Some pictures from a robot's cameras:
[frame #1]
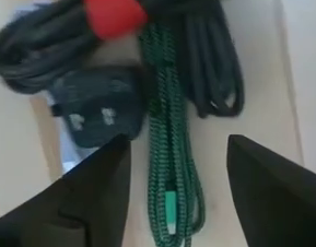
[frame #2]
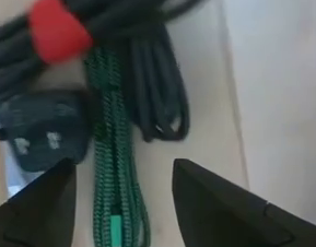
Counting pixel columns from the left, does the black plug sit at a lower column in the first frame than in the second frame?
no

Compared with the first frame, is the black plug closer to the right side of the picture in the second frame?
no

